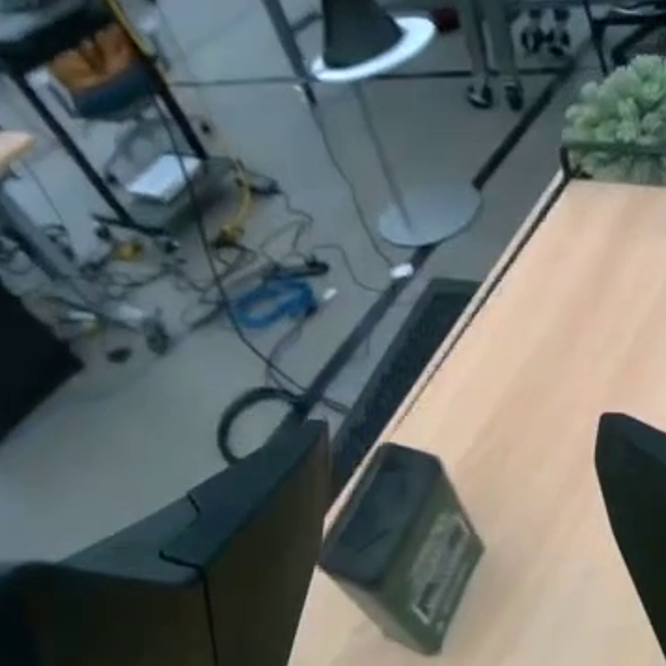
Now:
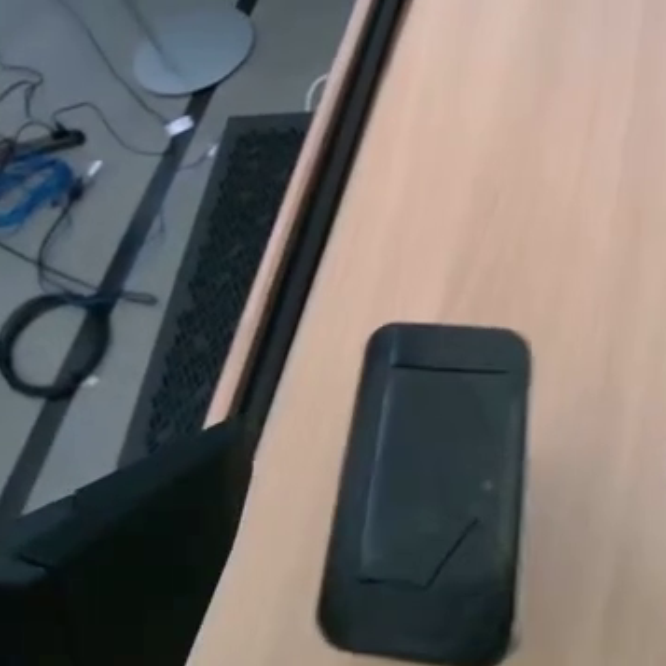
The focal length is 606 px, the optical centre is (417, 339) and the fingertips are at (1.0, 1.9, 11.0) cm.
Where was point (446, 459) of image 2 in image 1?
[385, 504]
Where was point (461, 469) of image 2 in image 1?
[390, 509]
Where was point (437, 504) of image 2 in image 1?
[375, 520]
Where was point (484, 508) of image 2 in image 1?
[392, 525]
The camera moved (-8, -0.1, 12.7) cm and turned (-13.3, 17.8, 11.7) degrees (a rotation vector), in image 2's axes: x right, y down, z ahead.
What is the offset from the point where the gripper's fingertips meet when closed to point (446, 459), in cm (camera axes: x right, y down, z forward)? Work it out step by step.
In image 1: (385, 504)
Lens distortion: small
With the camera's turn undone = (385, 504) rotated by (13.3, -17.8, -11.7) degrees = (214, 387)
Shift in x = 214 - 446 = -232 px
Pixels from centre = 214 - 417 = -203 px
Depth = (focal length × move right - pixels from centre × move ahead) / shift = (606 × (-8) - (-203) × 12.7) / (-232) = (-4848 - (-2578.1)) / (-232) = -2269.9 / (-232) = 9.8 cm
Right of the camera = (x - centre x) × depth / focal length = (446 - 417) × 9.8 / 606 = 0.5 cm
Down from the camera = (y - centre y) × depth / focal length = (459 - 339) × 9.8 / 606 = 1.9 cm
From the fingertips = (right, down, depth) - fingertips = (0.5, 1.9, 9.8) - (1.0, 1.9, 11.0) = (-0.5, 0.0, -1.2) cm
Is that point where the fingertips would close? yes
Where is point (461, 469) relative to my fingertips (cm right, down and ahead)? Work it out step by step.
In image 1: (390, 509)
Lens distortion: small
With the camera's turn undone = (390, 509) rotated by (13.3, -17.8, -11.7) degrees = (220, 391)
Shift in x = 220 - 461 = -241 px
Pixels from centre = 220 - 417 = -197 px
Depth = (focal length × move right - pixels from centre × move ahead) / shift = (606 × (-8) - (-197) × 12.7) / (-241) = (-4848 - (-2501.9)) / (-241) = -2346.1 / (-241) = 9.7 cm
Right of the camera = (x - centre x) × depth / focal length = (461 - 417) × 9.7 / 606 = 0.7 cm
Down from the camera = (y - centre y) × depth / focal length = (469 - 339) × 9.7 / 606 = 2.1 cm
From the fingertips = (right, down, depth) - fingertips = (0.7, 2.1, 9.7) - (1.0, 1.9, 11.0) = (-0.3, 0.2, -1.3) cm
Is that point where the fingertips would close? yes
